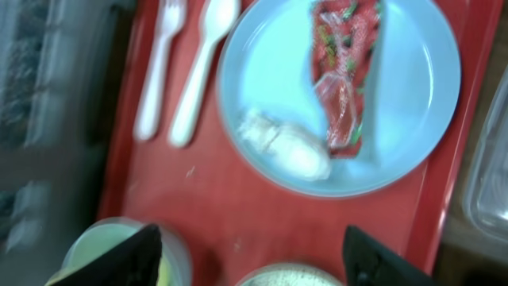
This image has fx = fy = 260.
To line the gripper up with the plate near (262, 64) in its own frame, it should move 0.9 cm to the right and 3.7 cm up.
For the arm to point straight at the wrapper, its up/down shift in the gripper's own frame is 3.2 cm up.
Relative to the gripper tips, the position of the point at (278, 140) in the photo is higher.
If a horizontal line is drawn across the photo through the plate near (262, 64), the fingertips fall below it.
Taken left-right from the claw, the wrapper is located 7.6 cm to the right.
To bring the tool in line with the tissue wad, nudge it right.
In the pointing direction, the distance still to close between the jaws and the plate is 17.4 cm.
